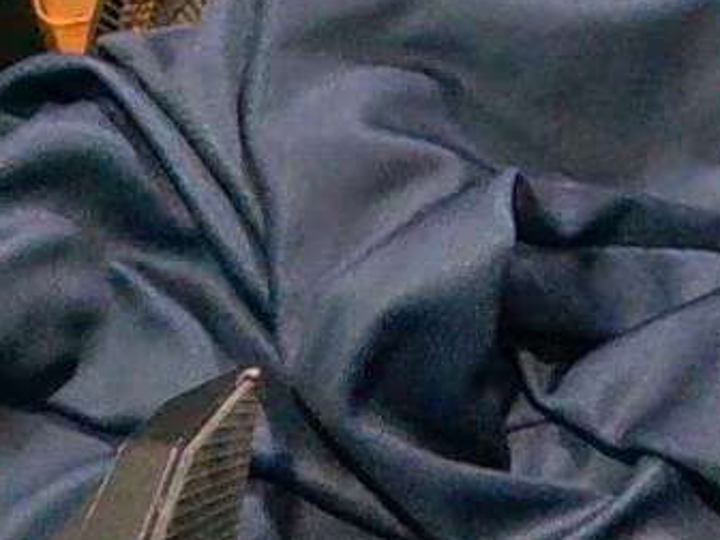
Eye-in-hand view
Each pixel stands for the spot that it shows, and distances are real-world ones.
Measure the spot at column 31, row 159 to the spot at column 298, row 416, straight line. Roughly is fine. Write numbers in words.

Six centimetres

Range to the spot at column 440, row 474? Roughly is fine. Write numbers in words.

Thirteen centimetres

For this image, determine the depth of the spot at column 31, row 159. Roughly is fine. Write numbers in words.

Fifteen centimetres

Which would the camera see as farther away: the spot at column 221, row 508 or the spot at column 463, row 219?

The spot at column 463, row 219

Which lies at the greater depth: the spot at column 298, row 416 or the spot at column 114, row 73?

The spot at column 114, row 73

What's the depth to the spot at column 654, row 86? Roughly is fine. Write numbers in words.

Eighteen centimetres

